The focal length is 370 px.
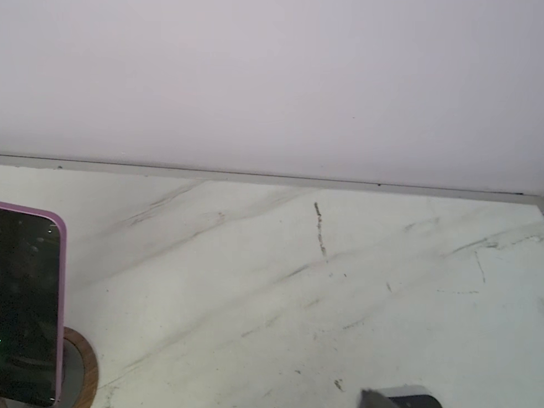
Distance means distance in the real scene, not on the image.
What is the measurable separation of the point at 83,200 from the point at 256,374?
0.27 meters

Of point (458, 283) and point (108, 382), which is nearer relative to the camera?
point (108, 382)

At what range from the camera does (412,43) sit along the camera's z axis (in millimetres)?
413

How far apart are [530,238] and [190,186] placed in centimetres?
40.4

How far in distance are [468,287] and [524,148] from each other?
183mm

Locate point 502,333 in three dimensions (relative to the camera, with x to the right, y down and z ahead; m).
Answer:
(0.219, 0.122, 0.449)

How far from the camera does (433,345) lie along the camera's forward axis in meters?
0.42

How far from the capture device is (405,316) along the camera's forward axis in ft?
1.42

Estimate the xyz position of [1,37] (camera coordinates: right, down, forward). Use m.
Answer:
(-0.283, -0.166, 0.334)

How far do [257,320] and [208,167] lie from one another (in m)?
0.21

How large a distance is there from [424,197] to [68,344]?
17.83 inches

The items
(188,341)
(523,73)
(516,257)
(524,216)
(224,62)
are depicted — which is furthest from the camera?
(524,216)

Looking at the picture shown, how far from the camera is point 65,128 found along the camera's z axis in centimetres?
43.1

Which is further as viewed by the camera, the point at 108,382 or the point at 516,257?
the point at 516,257

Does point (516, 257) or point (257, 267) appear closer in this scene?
point (257, 267)

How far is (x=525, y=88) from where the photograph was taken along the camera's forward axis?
473 millimetres

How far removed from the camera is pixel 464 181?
0.58 m

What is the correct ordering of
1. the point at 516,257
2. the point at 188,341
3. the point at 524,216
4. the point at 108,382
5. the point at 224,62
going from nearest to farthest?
the point at 108,382, the point at 188,341, the point at 224,62, the point at 516,257, the point at 524,216

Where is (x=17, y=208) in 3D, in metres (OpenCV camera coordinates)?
(-0.156, 0.002, 0.198)

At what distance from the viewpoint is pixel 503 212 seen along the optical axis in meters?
0.55

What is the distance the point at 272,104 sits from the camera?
446 mm

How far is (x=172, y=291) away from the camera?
1.257ft

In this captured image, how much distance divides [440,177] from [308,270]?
23.9 cm
